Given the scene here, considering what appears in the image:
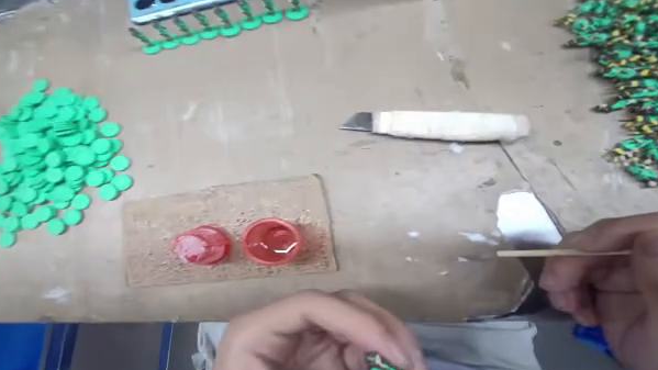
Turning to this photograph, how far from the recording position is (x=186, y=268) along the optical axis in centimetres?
23.8

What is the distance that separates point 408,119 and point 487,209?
0.301 ft

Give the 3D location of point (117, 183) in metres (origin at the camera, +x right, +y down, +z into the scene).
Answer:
(-0.173, -0.002, 0.255)

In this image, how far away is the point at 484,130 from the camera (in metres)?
0.237

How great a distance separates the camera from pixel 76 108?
269 mm

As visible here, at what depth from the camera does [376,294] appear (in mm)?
233

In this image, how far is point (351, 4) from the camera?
28.1 cm

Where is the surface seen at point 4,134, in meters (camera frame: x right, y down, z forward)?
(-0.293, -0.062, 0.261)

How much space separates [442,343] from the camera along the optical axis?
1.141 ft

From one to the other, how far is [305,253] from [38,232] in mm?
233

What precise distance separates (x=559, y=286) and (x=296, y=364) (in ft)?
0.445

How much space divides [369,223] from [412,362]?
4.89 inches

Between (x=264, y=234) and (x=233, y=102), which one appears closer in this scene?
(x=264, y=234)

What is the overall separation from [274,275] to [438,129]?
0.170m

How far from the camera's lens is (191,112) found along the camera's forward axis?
0.268 metres

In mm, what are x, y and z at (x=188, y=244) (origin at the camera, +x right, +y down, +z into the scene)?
(-90, 50, 206)

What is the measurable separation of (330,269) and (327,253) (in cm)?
1.5

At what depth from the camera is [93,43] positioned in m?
0.285

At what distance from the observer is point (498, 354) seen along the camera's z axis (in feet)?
1.117
